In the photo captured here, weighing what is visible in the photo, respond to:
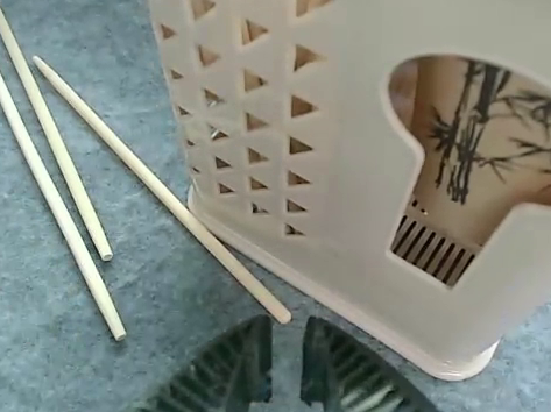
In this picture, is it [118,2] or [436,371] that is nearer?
[436,371]

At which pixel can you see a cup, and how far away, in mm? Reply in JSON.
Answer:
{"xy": [501, 173], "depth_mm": 115}

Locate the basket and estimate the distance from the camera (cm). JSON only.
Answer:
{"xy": [303, 126], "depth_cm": 14.0}

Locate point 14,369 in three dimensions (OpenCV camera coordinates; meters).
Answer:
(-0.093, 0.059, 0.191)

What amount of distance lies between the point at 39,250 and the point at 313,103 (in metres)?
0.144

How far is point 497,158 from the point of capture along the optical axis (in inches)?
4.45

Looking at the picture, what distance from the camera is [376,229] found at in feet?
0.502

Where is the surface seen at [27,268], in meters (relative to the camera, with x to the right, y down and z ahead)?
(-0.098, 0.025, 0.214)

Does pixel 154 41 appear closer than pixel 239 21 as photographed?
No

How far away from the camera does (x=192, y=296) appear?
21.0 cm

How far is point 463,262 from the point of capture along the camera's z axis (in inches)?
5.98

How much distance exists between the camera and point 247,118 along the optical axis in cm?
15.6

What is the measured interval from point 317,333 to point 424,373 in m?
0.093

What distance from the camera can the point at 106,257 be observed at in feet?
0.708

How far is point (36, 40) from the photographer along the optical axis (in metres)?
0.292

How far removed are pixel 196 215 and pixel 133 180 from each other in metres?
0.036

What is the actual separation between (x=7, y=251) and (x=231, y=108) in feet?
0.403

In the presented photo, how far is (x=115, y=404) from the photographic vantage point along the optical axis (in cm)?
18.5
